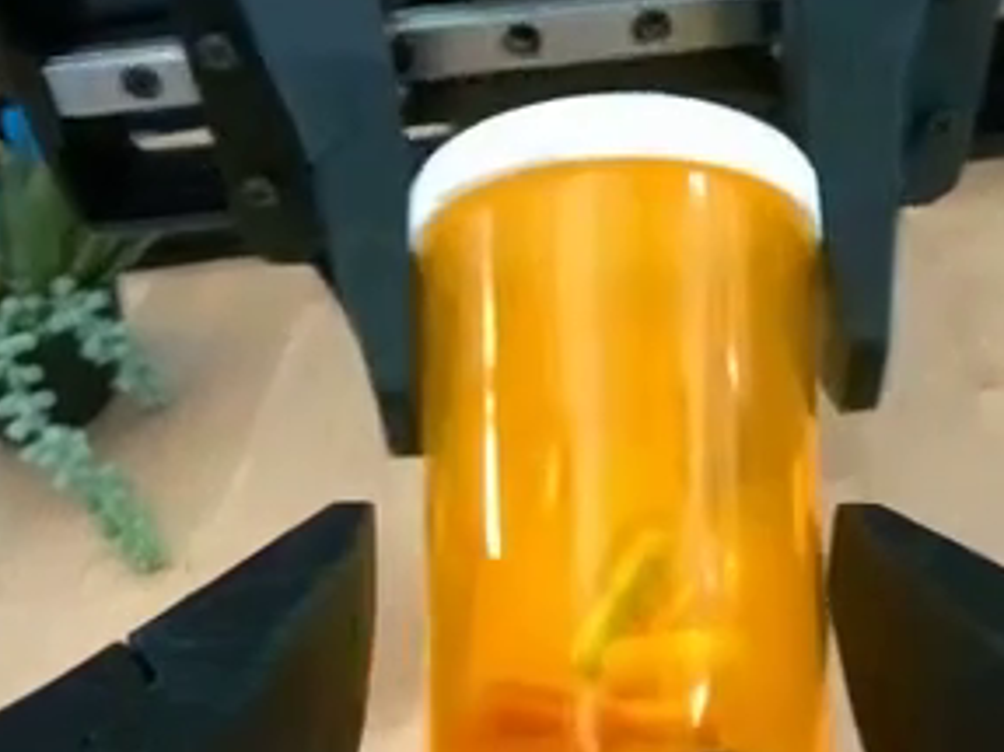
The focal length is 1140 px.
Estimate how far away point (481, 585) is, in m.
0.106
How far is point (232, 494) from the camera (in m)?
0.452
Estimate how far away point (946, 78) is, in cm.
16.4
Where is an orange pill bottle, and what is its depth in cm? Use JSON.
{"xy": [613, 508], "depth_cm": 10.2}
